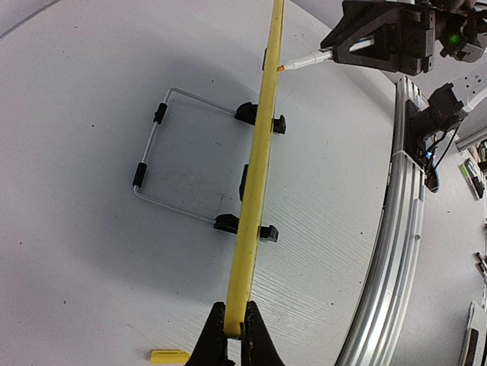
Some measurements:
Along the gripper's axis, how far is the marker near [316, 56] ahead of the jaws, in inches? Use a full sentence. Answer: In the gripper's forward direction, the gap from the tips to the marker near [316, 56] measures 5.6 inches.
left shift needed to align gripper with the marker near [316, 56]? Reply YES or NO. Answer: NO
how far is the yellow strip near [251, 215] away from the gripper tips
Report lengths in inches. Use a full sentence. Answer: The gap between the jaw tips and the yellow strip near [251, 215] is about 1.7 inches.
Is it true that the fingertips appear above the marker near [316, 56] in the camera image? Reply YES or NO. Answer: NO.
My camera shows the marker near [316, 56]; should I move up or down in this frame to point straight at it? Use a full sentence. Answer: Per the wrist feed, pointing the jaws at the marker near [316, 56] needs a move up.
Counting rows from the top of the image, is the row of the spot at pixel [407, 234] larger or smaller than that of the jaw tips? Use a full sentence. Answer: The row number is smaller for the spot at pixel [407, 234].
